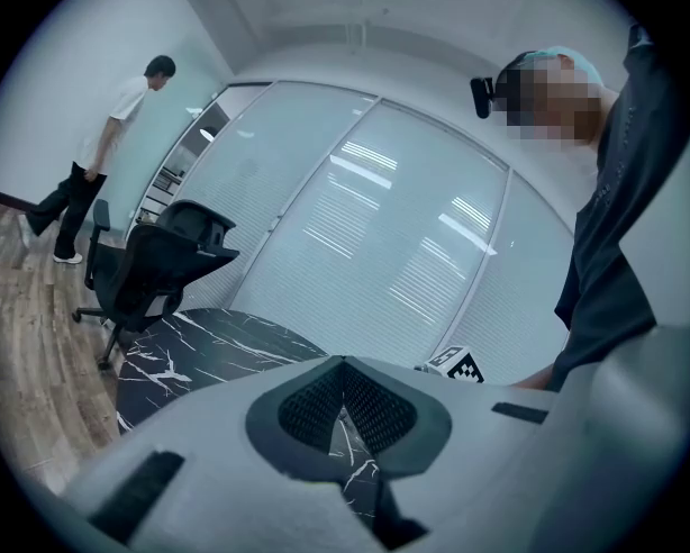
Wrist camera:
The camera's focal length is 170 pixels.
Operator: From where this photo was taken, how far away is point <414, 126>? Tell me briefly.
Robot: Point <414, 126> sits 898 millimeters from the camera.
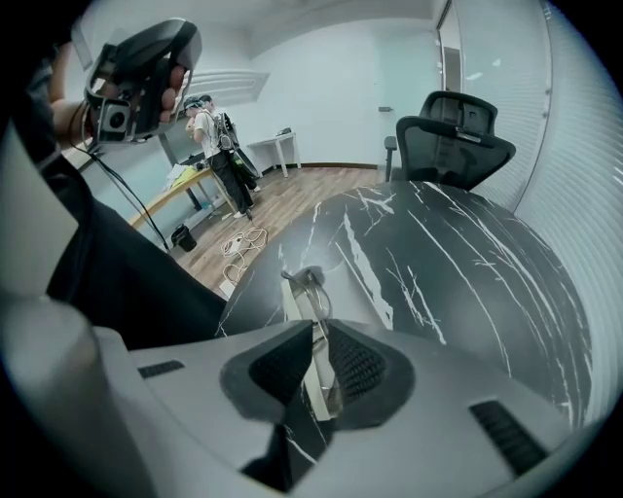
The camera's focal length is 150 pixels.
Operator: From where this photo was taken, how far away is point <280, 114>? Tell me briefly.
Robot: Point <280, 114> sits 2139 millimeters from the camera.
